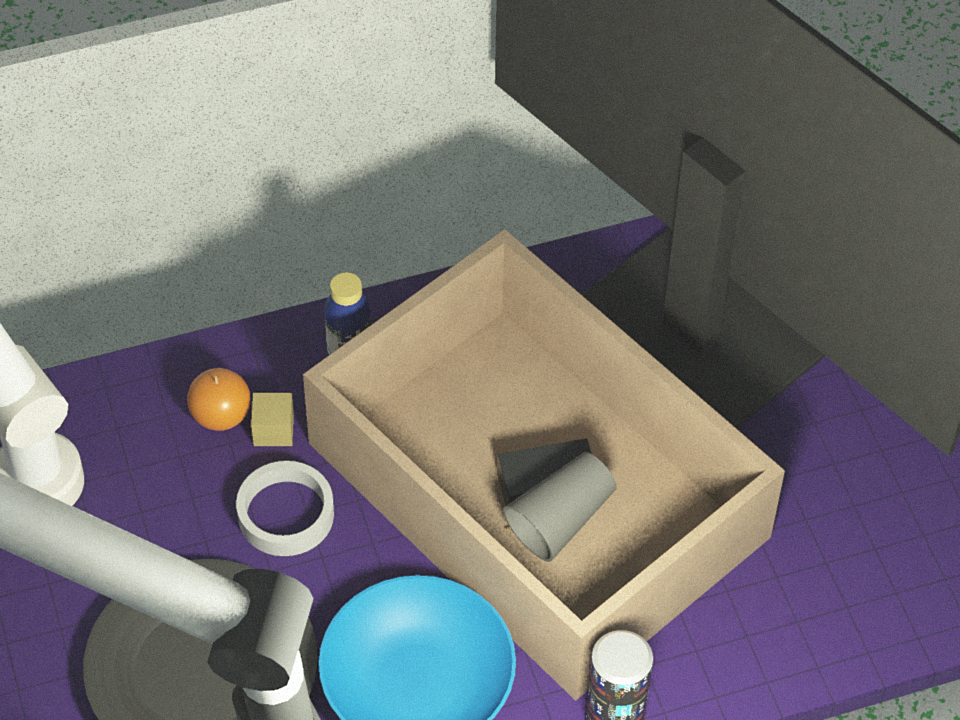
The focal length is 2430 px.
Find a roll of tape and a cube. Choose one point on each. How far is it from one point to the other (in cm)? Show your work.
Roll of tape: pixel (284, 475), depth: about 236.5 cm
Cube: pixel (272, 419), depth: about 237.1 cm
Gap in the image plane: about 5.6 cm
Depth gap = 237.1 - 236.5 = 0.6 cm
Distance = sqrt(gap in the image plane^2 + depth gap^2) = sqrt(5.6^2 + 0.6^2) = 5.6 cm
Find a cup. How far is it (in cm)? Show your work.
Position in the image: (560, 505)
Opposite edges: (521, 540), (600, 461)
Apparent size = sqrt((600 - 521)^2 + (540 - 461)^2) = 112 px
Actual size: about 10.9 cm
Depth = focal length * actual size / apparent size = 2430 * 10.9 / 112 = 236.5 cm
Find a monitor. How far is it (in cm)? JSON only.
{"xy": [757, 197], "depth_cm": 225.3}
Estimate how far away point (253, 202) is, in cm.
262.7
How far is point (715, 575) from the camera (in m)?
2.298
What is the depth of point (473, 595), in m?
2.256
